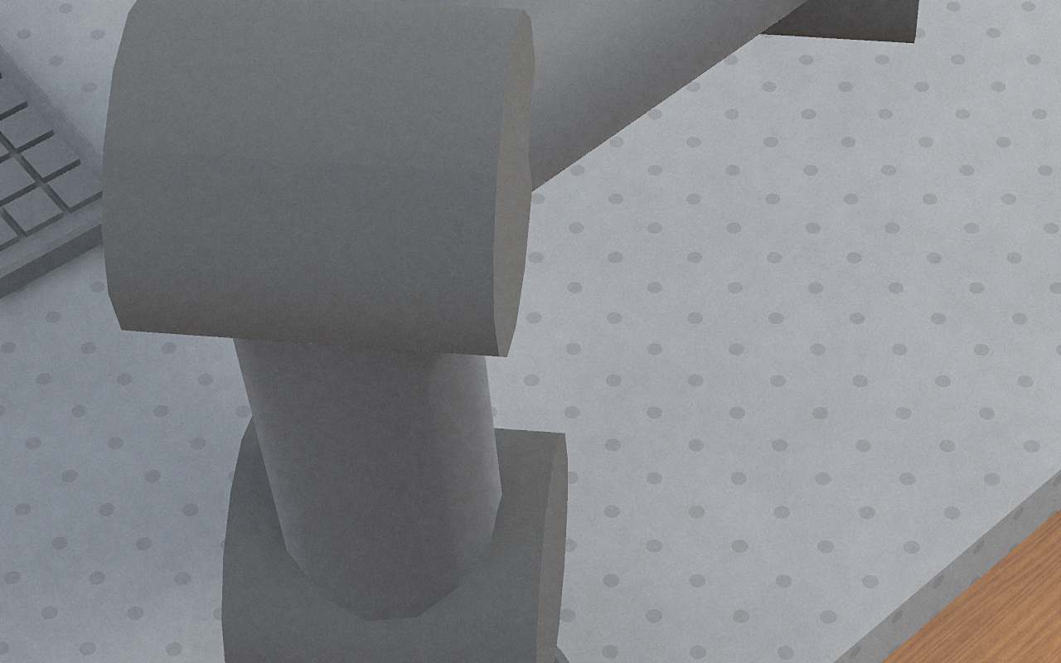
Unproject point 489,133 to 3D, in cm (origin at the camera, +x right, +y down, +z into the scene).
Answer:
(-0.9, -4.5, 73.5)

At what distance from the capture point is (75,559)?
1.116 m

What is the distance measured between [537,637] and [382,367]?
0.149 meters

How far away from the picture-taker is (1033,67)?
1.254 metres

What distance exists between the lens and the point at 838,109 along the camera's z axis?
1.243 m

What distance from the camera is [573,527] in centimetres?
111.9

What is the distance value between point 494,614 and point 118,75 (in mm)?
236

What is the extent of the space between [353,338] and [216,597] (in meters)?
0.357

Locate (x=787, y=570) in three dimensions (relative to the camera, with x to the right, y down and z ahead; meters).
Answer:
(0.087, 0.081, 1.105)

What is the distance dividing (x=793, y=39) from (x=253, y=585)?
43.0 cm

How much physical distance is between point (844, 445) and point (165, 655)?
0.805 feet

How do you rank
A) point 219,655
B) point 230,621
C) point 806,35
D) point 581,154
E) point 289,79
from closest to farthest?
point 289,79 < point 581,154 < point 230,621 < point 806,35 < point 219,655

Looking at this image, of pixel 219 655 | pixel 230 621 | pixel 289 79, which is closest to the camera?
pixel 289 79

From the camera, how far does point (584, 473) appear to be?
1134 millimetres

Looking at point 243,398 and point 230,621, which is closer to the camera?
point 230,621

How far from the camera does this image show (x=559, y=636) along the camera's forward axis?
3.577 ft

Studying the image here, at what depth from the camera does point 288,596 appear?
92.4 cm

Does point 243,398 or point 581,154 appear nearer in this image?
point 581,154

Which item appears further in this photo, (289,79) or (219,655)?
(219,655)

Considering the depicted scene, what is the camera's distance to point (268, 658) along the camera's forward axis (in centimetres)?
93.5

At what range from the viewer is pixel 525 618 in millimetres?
918

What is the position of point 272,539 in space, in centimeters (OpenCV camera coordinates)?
(-7.3, 5.9, 92.4)

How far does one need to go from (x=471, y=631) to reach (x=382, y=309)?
193mm
